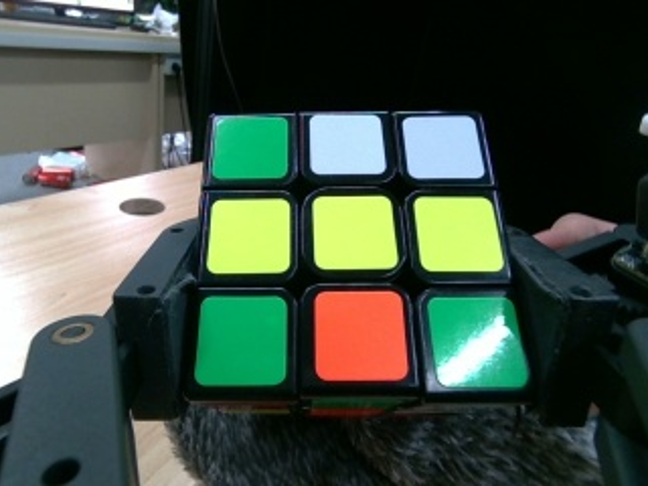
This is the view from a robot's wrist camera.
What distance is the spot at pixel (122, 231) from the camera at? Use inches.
16.7 inches

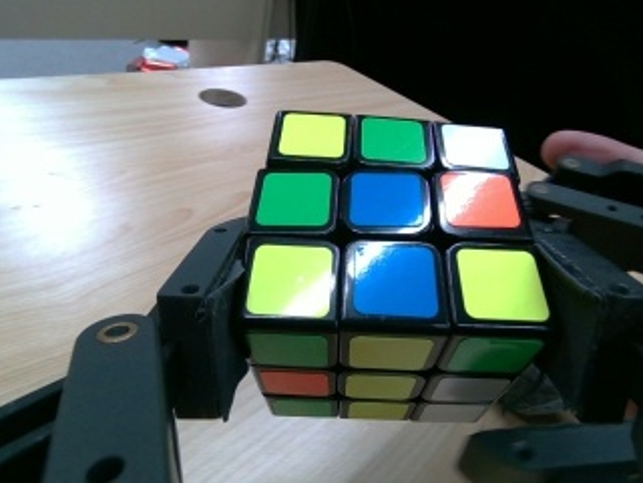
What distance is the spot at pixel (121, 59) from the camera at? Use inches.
73.8 inches

